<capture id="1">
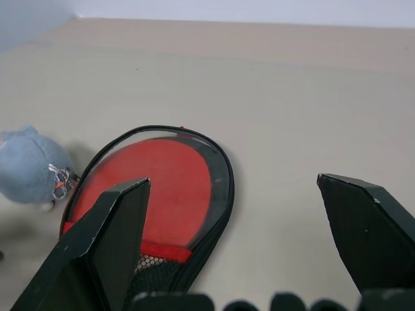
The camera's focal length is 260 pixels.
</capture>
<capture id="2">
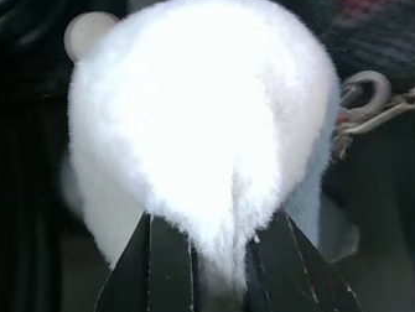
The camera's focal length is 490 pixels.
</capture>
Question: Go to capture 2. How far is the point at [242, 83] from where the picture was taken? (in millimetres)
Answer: around 83 millimetres

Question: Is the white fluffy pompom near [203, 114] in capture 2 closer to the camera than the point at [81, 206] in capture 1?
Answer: yep

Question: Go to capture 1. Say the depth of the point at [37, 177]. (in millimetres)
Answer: around 255 millimetres

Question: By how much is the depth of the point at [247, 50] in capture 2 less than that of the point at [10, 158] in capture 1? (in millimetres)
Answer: 163 millimetres

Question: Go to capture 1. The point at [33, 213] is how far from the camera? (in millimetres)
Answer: around 273 millimetres

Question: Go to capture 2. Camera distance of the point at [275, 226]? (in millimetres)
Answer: around 78 millimetres

